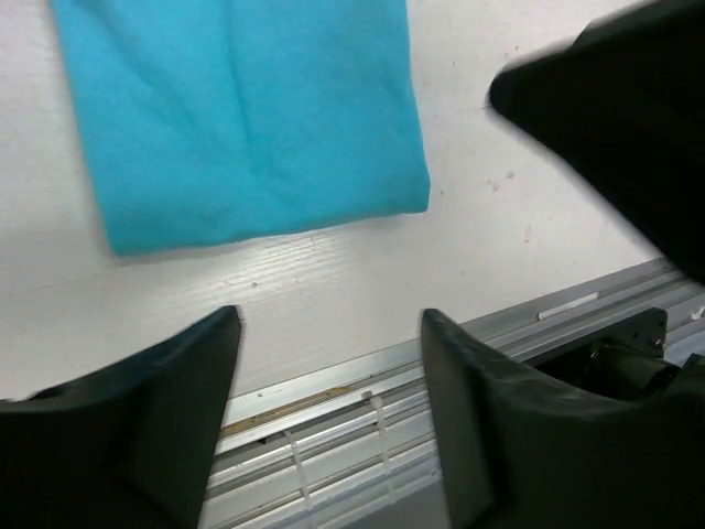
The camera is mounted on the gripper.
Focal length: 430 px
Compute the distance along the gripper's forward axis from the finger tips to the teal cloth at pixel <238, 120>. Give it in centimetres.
12.1 centimetres

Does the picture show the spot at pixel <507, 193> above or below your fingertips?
above

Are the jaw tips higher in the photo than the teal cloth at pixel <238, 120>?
no

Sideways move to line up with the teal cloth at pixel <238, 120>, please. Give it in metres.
0.051 metres left

